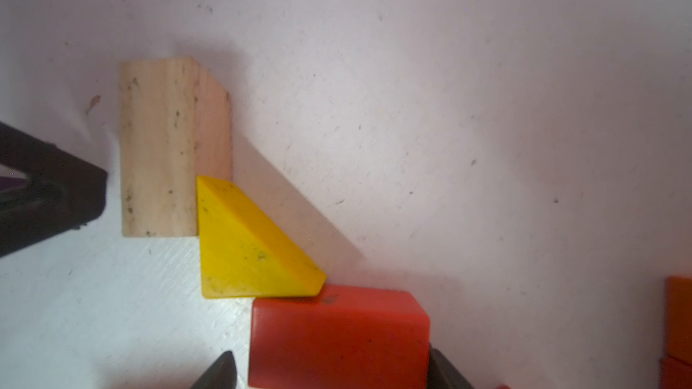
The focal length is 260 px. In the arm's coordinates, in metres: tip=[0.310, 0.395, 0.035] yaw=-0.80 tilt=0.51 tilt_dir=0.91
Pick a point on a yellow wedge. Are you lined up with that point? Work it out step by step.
Yellow wedge: pixel (246, 249)
Spot straight below the gripper: (336, 365)
Error right in the image ≈ -0.031 m
Error up in the image ≈ 0.040 m
Image right, in the arm's axes = (cos(yaw), sin(yaw)) = (cos(-0.80), sin(-0.80)) = (0.697, -0.717)
Image up, in the arm's axes = (-sin(yaw), cos(yaw)) = (0.717, 0.697)
Move = error right × image right + error up × image up = -0.031 × (0.697, -0.717) + 0.040 × (0.717, 0.697) = (0.007, 0.050) m
New position = tip + move = (0.310, 0.395) + (0.007, 0.050) = (0.317, 0.445) m
Length of the move = √(0.007² + 0.050²) = 0.050 m
Lined up (within 0.02 m)? 0.050 ≥ 0.02, so no
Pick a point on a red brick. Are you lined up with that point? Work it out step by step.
Red brick: pixel (339, 347)
Spot straight below the gripper: (336, 365)
Error right in the image ≈ 0.001 m
Error up in the image ≈ 0.010 m
Image right, in the arm's axes = (cos(yaw), sin(yaw)) = (cos(-0.80), sin(-0.80)) = (0.697, -0.717)
Image up, in the arm's axes = (-sin(yaw), cos(yaw)) = (0.717, 0.697)
Move = error right × image right + error up × image up = 0.001 × (0.697, -0.717) + 0.010 × (0.717, 0.697) = (0.008, 0.006) m
New position = tip + move = (0.310, 0.395) + (0.008, 0.006) = (0.318, 0.401) m
Length of the move = √(0.008² + 0.006²) = 0.010 m
Lined up (within 0.02 m)? 0.010 < 0.02, so yes
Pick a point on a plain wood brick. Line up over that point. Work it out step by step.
Plain wood brick: pixel (157, 148)
Spot straight below the gripper: (336, 365)
Error right in the image ≈ -0.063 m
Error up in the image ≈ 0.072 m
Image right, in the arm's axes = (cos(yaw), sin(yaw)) = (cos(-0.80), sin(-0.80)) = (0.697, -0.717)
Image up, in the arm's axes = (-sin(yaw), cos(yaw)) = (0.717, 0.697)
Move = error right × image right + error up × image up = -0.063 × (0.697, -0.717) + 0.072 × (0.717, 0.697) = (0.008, 0.095) m
New position = tip + move = (0.310, 0.395) + (0.008, 0.095) = (0.318, 0.490) m
Length of the move = √(0.008² + 0.095²) = 0.095 m
Lined up to begin with (within 0.02 m)? 0.095 ≥ 0.02, so no
